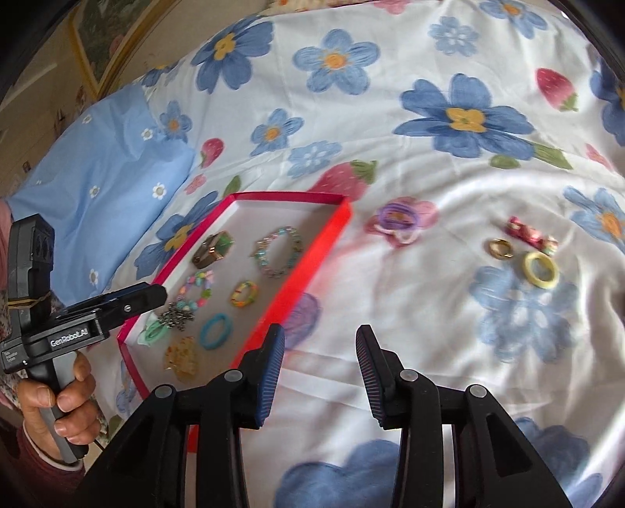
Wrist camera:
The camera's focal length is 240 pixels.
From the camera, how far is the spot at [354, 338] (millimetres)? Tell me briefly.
The spot at [354, 338] has a depth from the camera of 174 millimetres.
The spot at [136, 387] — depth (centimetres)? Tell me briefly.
The range from the camera to the spot at [136, 387] is 17.4 centimetres.
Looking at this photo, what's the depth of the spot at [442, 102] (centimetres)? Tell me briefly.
The depth of the spot at [442, 102] is 35.3 centimetres.
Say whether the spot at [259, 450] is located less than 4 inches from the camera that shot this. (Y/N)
N
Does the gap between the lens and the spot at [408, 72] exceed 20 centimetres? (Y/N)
Y
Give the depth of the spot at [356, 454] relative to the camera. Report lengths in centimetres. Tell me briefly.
The spot at [356, 454] appears at a camera distance of 11.6 centimetres.
